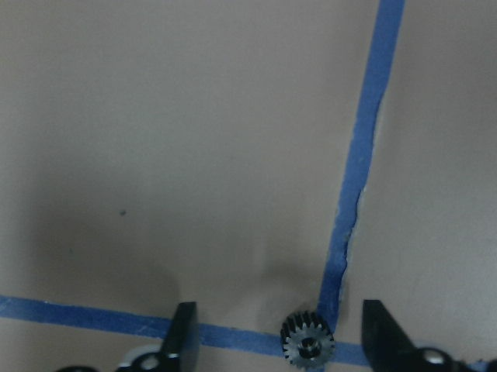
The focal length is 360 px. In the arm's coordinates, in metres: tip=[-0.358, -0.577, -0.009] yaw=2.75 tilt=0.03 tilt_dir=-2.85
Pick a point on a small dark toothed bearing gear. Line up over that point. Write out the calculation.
Small dark toothed bearing gear: at (307, 341)
Spot straight below the gripper: (278, 316)
Error right in the picture: about 0.012 m
Error up in the picture: about -0.007 m
Picture right, in the arm's axes = (cos(yaw), sin(yaw)) = (cos(2.75), sin(2.75)) = (-0.924, 0.382)
Picture up, in the arm's axes = (-sin(yaw), cos(yaw)) = (-0.382, -0.924)
Move = error right * picture right + error up * picture up = 0.012 * (-0.924, 0.382) + (-0.007) * (-0.382, -0.924) = (-0.008, 0.011) m
Goal = tip + move = (-0.358, -0.577) + (-0.008, 0.011) = (-0.366, -0.566) m
Length of the move = sqrt((-0.008)^2 + 0.011^2) = 0.014 m
Already lined up (within 0.02 m)? 0.014 < 0.02, so yes
